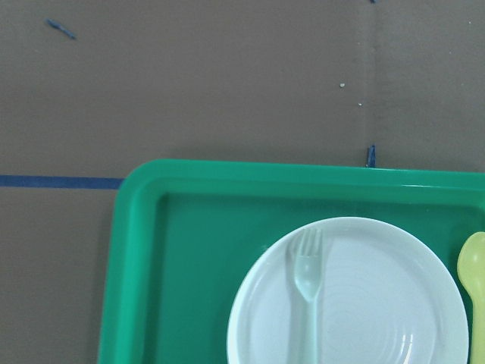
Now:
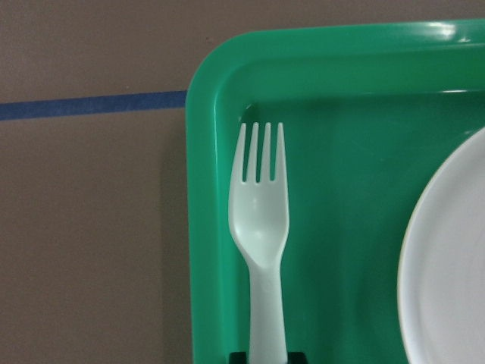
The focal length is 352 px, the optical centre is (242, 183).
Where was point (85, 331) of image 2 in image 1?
out of view
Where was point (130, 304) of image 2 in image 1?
out of view
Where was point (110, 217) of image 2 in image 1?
out of view
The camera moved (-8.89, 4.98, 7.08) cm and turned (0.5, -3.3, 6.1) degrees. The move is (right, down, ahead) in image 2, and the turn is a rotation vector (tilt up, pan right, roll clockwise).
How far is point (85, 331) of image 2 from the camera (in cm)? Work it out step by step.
Same point in image 1: out of view, so can't triangulate
Depth ≈ 18.5 cm
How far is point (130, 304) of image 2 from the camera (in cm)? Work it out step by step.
Same point in image 1: out of view, so can't triangulate
Depth ≈ 18.6 cm
